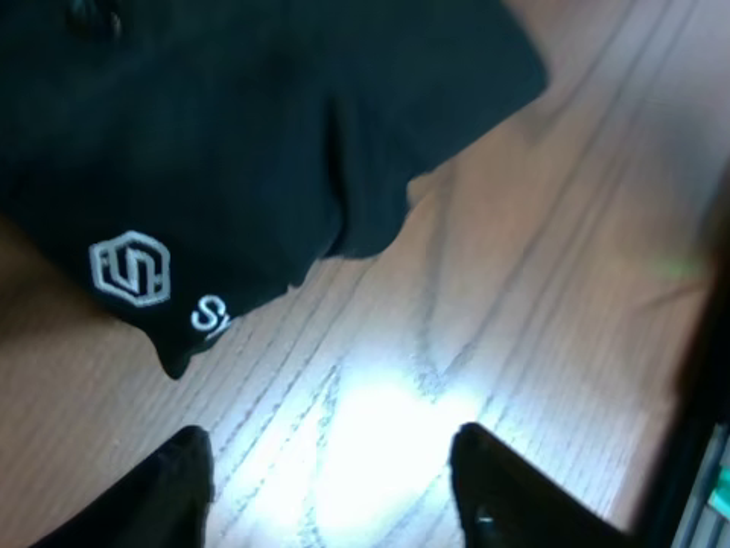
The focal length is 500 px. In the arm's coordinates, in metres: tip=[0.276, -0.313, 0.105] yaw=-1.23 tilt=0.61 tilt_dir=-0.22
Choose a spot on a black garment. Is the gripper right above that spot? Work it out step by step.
Black garment: at (198, 137)
Spot straight below the gripper: (232, 370)
Error right in the picture: about -0.022 m
Error up in the picture: about 0.070 m
Picture right, in the arm's axes = (cos(yaw), sin(yaw)) = (cos(-1.23), sin(-1.23)) = (0.334, -0.942)
Picture up, in the arm's axes = (-sin(yaw), cos(yaw)) = (0.942, 0.334)
Move = error right * picture right + error up * picture up = -0.022 * (0.334, -0.942) + 0.070 * (0.942, 0.334) = (0.059, 0.044) m
Target = tip + move = (0.276, -0.313) + (0.059, 0.044) = (0.335, -0.269) m
Length of the move = sqrt(0.059^2 + 0.044^2) = 0.074 m
Lined up (within 0.02 m)? 0.074 >= 0.02, so no
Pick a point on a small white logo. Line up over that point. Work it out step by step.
Small white logo: at (131, 258)
Spot straight below the gripper: (232, 370)
Error right in the picture: about -0.037 m
Error up in the picture: about 0.040 m
Picture right, in the arm's axes = (cos(yaw), sin(yaw)) = (cos(-1.23), sin(-1.23)) = (0.334, -0.942)
Picture up, in the arm's axes = (-sin(yaw), cos(yaw)) = (0.942, 0.334)
Move = error right * picture right + error up * picture up = -0.037 * (0.334, -0.942) + 0.040 * (0.942, 0.334) = (0.025, 0.048) m
Target = tip + move = (0.276, -0.313) + (0.025, 0.048) = (0.301, -0.265) m
Length of the move = sqrt(0.025^2 + 0.048^2) = 0.054 m
Lined up to begin with (within 0.02 m)? 0.054 >= 0.02, so no
